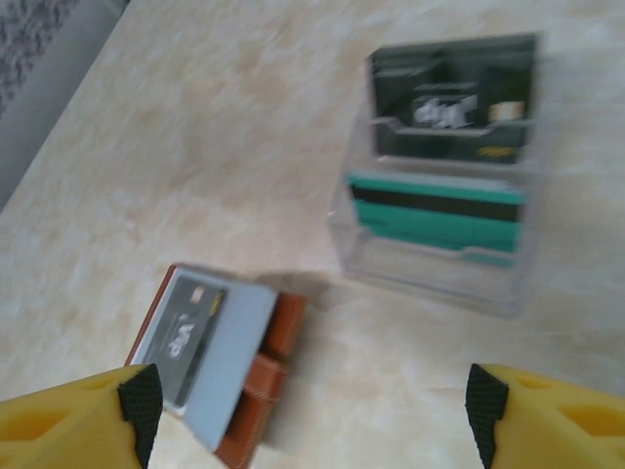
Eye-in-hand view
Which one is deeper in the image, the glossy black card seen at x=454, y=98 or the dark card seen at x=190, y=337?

dark card

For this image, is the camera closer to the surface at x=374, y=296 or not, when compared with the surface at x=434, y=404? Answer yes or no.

no

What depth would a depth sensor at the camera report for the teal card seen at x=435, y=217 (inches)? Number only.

8.1

